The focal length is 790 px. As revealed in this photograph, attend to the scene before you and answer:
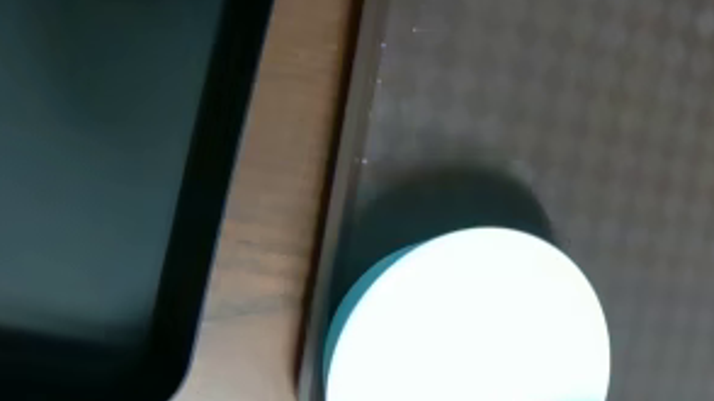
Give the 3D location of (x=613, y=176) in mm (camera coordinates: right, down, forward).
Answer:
(119, -11, 360)

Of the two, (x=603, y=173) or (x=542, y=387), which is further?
(x=603, y=173)

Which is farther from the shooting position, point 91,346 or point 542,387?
point 542,387

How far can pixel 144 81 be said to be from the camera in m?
0.290

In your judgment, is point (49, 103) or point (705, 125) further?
point (705, 125)

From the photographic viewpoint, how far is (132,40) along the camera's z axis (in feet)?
0.944

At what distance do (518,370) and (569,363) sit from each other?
23 millimetres

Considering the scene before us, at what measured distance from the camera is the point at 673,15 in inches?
14.36

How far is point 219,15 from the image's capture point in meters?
0.296

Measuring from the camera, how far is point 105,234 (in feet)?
0.949

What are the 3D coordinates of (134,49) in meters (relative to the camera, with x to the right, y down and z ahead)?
(-0.077, -0.052, 0.288)

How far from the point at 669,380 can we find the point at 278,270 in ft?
0.688

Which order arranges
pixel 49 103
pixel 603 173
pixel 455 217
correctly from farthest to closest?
pixel 603 173 → pixel 455 217 → pixel 49 103

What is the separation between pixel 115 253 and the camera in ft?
0.955

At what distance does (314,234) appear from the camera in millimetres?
315

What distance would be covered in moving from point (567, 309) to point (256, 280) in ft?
0.413

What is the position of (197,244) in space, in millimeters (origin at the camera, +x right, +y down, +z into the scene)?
(-56, 16, 288)

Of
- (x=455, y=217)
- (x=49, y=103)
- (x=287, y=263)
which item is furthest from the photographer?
(x=455, y=217)

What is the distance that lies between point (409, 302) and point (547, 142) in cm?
9.7

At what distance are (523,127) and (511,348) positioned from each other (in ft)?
0.314

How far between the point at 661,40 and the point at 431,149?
0.129 metres

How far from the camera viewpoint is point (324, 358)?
0.313 metres

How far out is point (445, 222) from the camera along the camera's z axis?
333 millimetres
